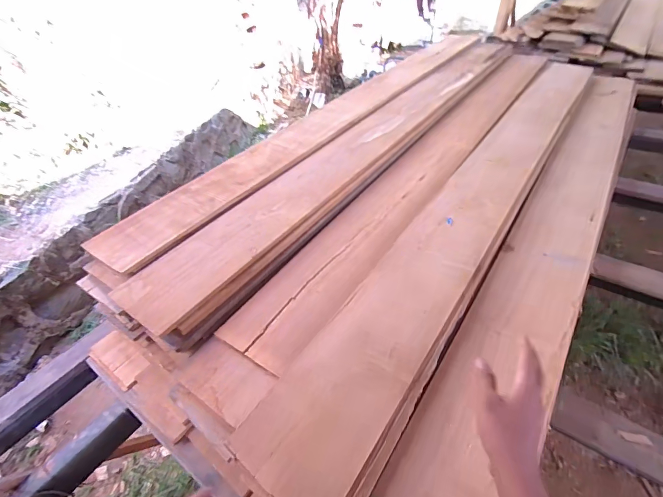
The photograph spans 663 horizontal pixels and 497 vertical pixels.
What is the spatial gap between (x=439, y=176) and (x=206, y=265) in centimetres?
73.2

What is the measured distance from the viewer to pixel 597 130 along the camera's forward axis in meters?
1.36

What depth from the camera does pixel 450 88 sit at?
1529 mm

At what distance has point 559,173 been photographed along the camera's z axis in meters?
1.16

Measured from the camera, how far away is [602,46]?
2.12m

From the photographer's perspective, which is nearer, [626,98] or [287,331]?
[287,331]

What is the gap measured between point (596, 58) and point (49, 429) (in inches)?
140.91

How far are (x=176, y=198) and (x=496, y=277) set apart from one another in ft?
2.90

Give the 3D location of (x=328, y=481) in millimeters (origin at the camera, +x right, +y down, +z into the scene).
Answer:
(-5, 340, 498)

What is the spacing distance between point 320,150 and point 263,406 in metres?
0.82

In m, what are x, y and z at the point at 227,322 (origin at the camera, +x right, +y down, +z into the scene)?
(-0.224, 0.160, 0.736)

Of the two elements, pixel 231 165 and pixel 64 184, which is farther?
pixel 64 184

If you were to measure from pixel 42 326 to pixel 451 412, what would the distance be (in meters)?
2.19

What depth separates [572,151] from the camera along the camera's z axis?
1.25 m

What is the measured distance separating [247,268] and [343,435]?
40.6cm

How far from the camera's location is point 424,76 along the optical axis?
1.62m

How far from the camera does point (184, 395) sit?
2.167 feet

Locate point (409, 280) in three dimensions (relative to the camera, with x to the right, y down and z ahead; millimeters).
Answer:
(174, 70, 758)

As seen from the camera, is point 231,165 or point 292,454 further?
point 231,165

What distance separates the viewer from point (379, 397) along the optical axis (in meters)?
0.57

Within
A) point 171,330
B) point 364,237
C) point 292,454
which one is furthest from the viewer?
point 364,237

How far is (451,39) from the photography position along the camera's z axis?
2.22m

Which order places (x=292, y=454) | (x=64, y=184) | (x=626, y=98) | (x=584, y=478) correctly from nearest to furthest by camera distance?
(x=292, y=454) < (x=584, y=478) < (x=626, y=98) < (x=64, y=184)
